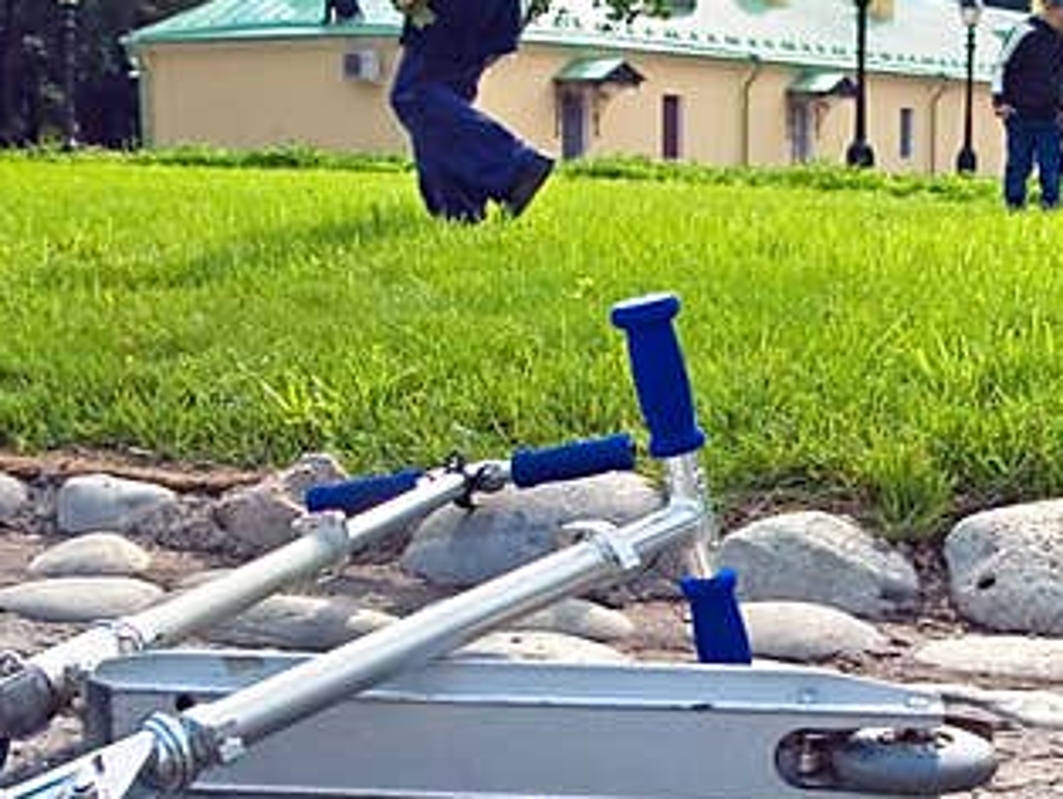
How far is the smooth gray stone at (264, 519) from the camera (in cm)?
480.1
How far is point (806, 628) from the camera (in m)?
4.13
